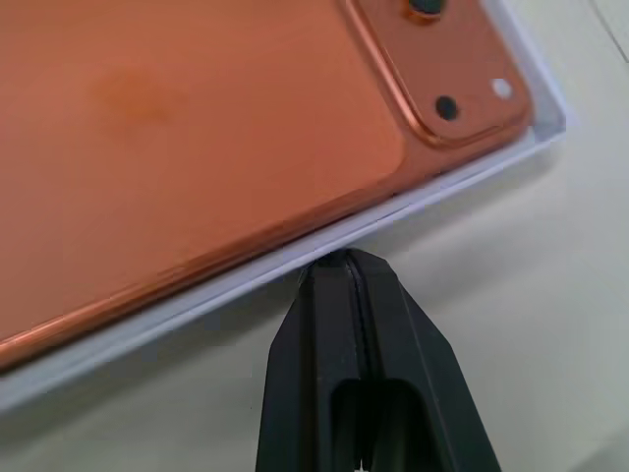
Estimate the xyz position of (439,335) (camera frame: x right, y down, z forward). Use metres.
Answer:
(0.022, 0.017, 0.066)

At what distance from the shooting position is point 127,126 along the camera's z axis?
0.258 ft

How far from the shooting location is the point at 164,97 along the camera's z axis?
8.2 cm

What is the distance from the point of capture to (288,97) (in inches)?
3.43

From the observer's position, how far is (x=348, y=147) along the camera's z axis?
8.8 cm

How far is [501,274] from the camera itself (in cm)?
11.6

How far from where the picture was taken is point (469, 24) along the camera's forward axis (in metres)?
0.105

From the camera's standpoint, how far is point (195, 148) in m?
0.080

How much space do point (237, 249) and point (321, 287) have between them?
0.019m

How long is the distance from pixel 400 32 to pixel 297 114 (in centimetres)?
3.8

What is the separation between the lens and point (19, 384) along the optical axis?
0.070 meters

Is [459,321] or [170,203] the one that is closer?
[170,203]

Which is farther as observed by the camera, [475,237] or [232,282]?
[475,237]

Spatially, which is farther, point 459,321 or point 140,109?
point 459,321

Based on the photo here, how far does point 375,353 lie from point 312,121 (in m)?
0.052

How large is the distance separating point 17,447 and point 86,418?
0.50 inches

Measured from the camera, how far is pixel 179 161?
79 millimetres

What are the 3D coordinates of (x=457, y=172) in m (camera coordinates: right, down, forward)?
(0.038, -0.016, 0.099)

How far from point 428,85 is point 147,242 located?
77mm

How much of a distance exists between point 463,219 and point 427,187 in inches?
1.11

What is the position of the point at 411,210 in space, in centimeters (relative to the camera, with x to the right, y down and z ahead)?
(2.5, -0.6, 9.4)
